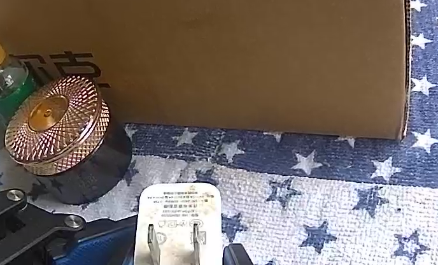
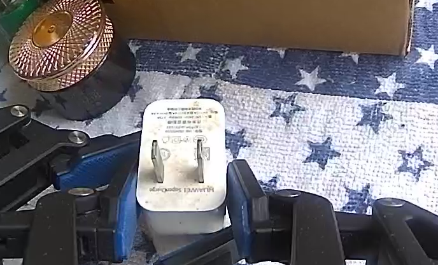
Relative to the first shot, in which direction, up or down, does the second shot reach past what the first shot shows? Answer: down
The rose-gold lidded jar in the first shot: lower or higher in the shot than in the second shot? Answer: lower
